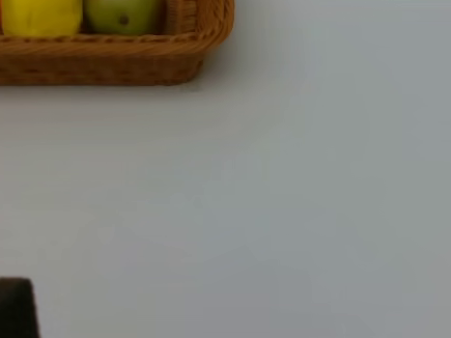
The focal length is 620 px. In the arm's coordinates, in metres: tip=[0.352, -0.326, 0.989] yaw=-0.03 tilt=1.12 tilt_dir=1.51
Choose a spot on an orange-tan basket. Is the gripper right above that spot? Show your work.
Orange-tan basket: pixel (145, 67)
Spot straight below the gripper: below the picture
Error right in the picture ≈ -0.091 m
Error up in the picture ≈ 0.347 m
Picture right, in the arm's axes = (cos(yaw), sin(yaw)) = (cos(-0.03), sin(-0.03)) = (1.000, -0.030)
Picture up, in the arm's axes = (-sin(yaw), cos(yaw)) = (0.030, 1.000)
Move = error right × picture right + error up × picture up = -0.091 × (1.000, -0.030) + 0.347 × (0.030, 1.000) = (-0.081, 0.350) m
New position = tip + move = (0.352, -0.326) + (-0.081, 0.350) = (0.271, 0.024) m
Length of the move = √((-0.081)² + 0.350²) = 0.359 m
Lined up (within 0.02 m)? 0.359 ≥ 0.02, so no
